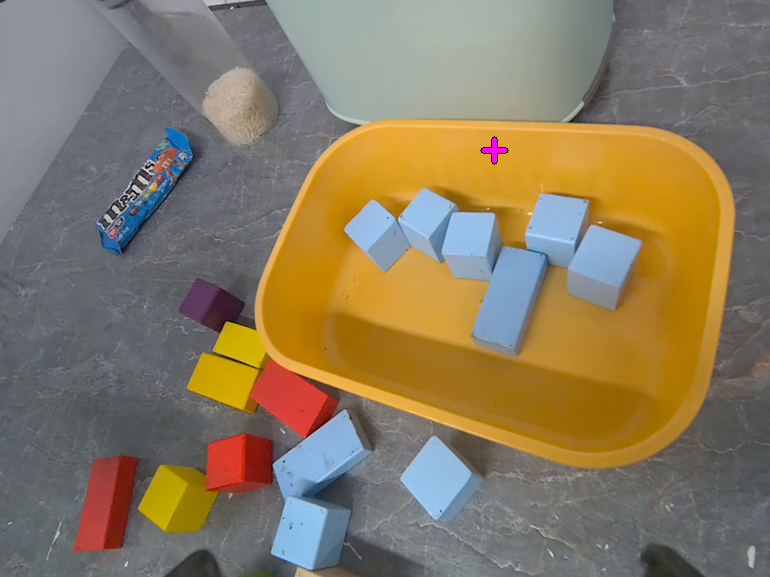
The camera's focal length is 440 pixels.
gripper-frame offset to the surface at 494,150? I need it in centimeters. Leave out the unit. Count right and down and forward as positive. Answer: 3.7, -5.6, 22.0
